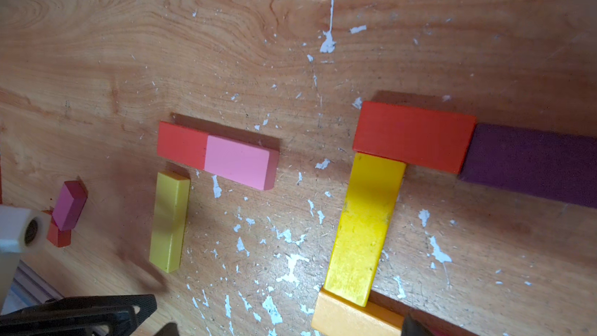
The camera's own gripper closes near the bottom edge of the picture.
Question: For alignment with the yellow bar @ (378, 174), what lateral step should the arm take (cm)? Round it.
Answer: Maybe 5 cm right.

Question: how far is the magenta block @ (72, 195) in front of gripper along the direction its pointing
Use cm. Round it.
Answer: Roughly 21 cm ahead of the tips.

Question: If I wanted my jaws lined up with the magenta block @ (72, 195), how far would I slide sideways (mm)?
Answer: 277 mm left, roughly.

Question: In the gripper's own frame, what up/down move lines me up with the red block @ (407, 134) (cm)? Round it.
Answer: You'd move 5 cm up.

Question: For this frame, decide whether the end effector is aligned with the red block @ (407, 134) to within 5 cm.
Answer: No

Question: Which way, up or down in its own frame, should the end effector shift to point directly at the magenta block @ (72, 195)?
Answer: Move down.

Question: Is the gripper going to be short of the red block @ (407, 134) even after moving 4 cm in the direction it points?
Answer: Yes

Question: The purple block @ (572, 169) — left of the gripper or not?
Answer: No

